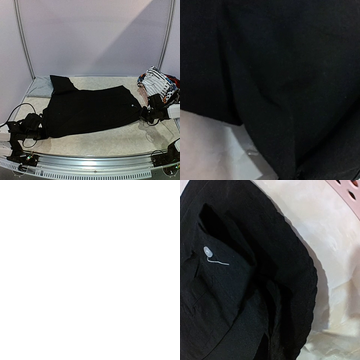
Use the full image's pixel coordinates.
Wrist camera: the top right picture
Wrist-cam up/down from the gripper's centerline toward the dark cloth @ (298, 63): up
the dark cloth @ (298, 63) along-axis offset from the jaw tips: 31 mm
